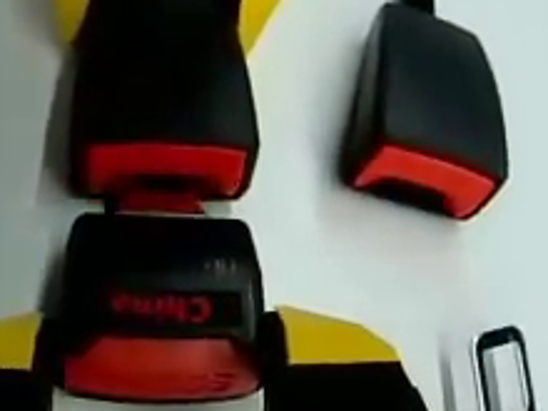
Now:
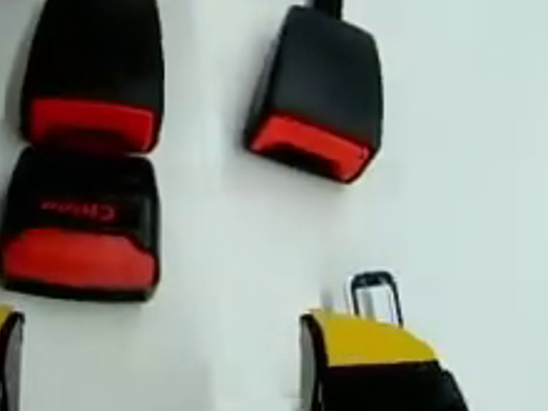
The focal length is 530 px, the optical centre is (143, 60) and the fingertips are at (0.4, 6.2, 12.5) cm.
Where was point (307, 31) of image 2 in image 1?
[407, 35]
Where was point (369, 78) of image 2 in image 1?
[484, 90]
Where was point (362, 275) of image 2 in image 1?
[489, 333]
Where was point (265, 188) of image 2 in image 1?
[369, 231]
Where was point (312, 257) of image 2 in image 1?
[431, 314]
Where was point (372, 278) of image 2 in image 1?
[499, 336]
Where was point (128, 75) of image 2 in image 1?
[204, 106]
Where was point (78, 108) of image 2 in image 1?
[144, 152]
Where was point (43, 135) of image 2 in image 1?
[101, 188]
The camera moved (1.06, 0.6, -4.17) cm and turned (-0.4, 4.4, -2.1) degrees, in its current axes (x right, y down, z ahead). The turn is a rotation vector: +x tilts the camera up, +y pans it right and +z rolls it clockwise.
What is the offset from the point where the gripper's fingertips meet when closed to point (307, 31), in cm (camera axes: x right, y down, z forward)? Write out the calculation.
In image 1: (407, 35)
Lens distortion: too large to triangulate
Estimated depth ≈ 21.7 cm
Right of the camera ≈ 7.0 cm
Down from the camera ≈ -1.3 cm
From the fingertips = (right, down, depth) - fingertips = (7.0, -1.3, 21.7) - (0.4, 6.2, 12.5) = (6.6, -7.5, 9.2) cm
Between the fingers? no
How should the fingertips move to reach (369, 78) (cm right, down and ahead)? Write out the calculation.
In image 1: (484, 90)
Lens distortion: too large to triangulate
Estimated depth ≈ 20.3 cm
Right of the camera ≈ 9.3 cm
Down from the camera ≈ 0.7 cm
From the fingertips = (right, down, depth) - fingertips = (9.3, 0.7, 20.3) - (0.4, 6.2, 12.5) = (8.9, -5.5, 7.8) cm
Between the fingers? no
